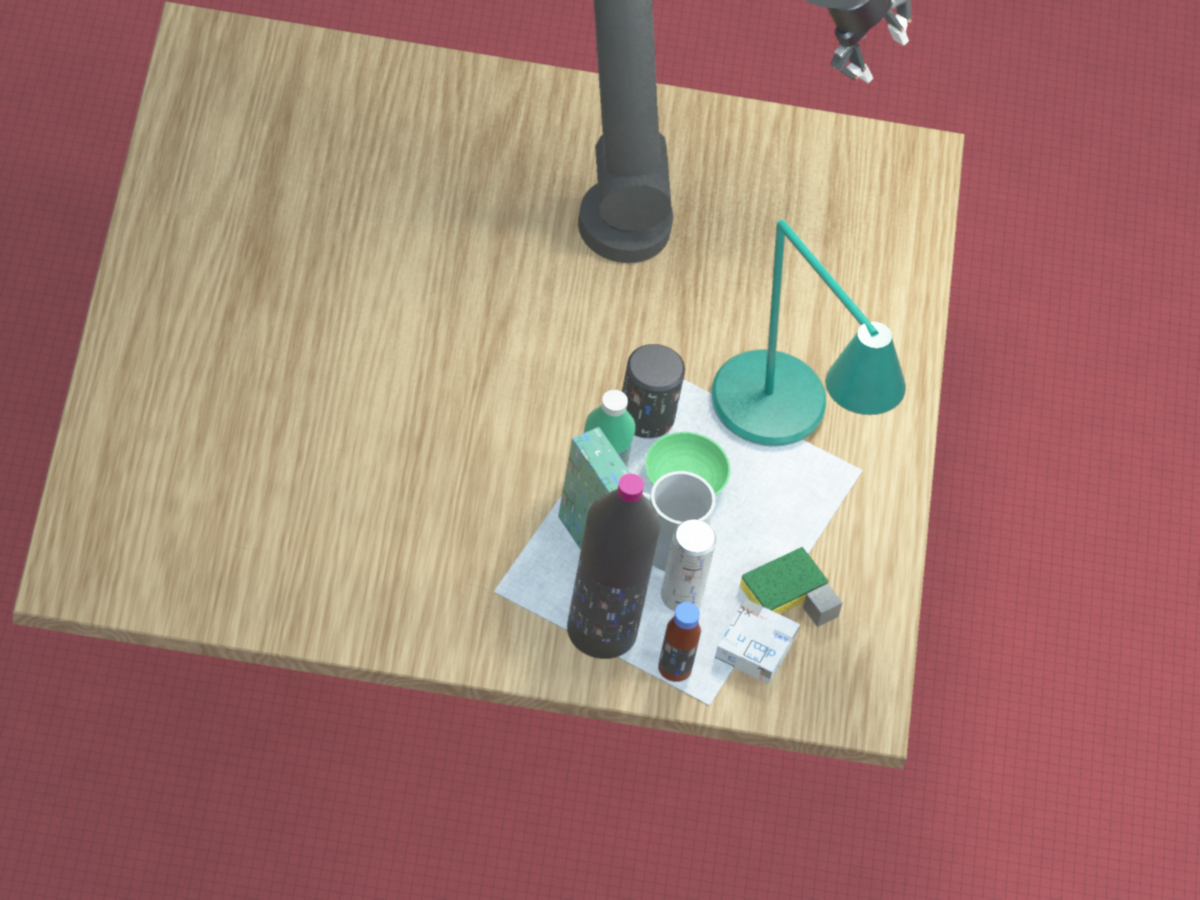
distance from camera to the block at pixel [822, 605]: 5.12 m
depth to the spot at [685, 679]: 5.07 m
the bottle at pixel [613, 571] range from camera: 4.92 m
